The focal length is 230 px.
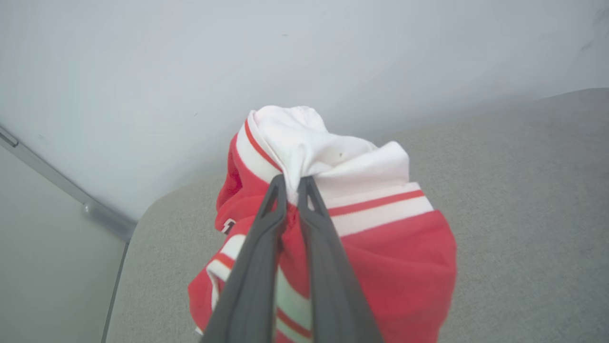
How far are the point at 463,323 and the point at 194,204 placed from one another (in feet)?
1.252

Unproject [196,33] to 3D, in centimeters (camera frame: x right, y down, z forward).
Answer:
(-17.9, -22.0, 38.4)

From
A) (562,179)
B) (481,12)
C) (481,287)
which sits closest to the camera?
(481,287)

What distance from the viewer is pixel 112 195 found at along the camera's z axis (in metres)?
0.602

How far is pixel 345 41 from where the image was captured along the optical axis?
0.437 meters

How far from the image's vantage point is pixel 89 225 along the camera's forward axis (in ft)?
1.739

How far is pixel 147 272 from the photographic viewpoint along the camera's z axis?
307 millimetres

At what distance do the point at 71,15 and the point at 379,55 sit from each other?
52.6 centimetres

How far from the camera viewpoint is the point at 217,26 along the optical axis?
15.10 inches

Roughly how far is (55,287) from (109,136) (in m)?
0.310

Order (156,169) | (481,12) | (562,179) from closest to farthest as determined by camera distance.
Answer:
(562,179)
(481,12)
(156,169)

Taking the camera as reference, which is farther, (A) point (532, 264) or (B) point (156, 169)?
(B) point (156, 169)

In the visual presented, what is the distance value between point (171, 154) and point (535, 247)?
67.0 cm

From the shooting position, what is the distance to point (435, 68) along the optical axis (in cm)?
51.0

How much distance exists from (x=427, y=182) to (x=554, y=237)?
0.160 meters

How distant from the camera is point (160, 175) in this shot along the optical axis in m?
0.591

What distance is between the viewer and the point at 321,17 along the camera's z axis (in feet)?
1.317

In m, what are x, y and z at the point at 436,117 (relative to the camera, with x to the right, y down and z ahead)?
(0.351, -0.125, 0.611)

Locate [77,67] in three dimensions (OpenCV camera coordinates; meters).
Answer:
(-0.391, -0.167, 0.383)

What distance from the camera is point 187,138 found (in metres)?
0.526

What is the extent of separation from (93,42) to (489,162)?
669 mm

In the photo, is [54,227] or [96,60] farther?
[54,227]

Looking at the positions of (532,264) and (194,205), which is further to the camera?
(194,205)
